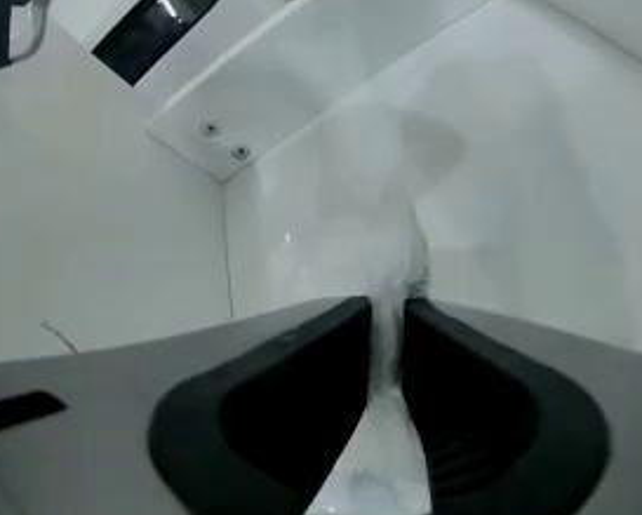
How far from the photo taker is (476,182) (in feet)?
0.545

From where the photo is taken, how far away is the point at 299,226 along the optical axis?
0.769ft

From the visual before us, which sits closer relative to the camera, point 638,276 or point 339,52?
point 638,276

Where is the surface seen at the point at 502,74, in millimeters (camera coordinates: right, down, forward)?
(105, -102, 169)

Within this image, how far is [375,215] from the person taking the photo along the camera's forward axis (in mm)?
201

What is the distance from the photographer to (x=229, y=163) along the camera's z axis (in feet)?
0.918

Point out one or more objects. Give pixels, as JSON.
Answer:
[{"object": "crumpled white tissue", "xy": [358, 487]}]

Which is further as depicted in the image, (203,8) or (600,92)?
(203,8)

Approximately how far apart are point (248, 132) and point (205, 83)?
5.1cm

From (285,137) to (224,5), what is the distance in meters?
0.461

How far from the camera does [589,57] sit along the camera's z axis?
13.4 centimetres

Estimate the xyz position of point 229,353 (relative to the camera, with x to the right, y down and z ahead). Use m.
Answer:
(-0.020, 0.022, 0.083)

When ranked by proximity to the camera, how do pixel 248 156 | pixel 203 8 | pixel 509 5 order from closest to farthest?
pixel 509 5 → pixel 248 156 → pixel 203 8

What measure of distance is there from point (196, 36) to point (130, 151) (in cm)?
45.9

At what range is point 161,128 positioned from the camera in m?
0.242

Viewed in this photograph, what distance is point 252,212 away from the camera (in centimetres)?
26.5

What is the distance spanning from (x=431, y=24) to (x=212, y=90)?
6.37 inches

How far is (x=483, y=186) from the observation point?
6.43 inches
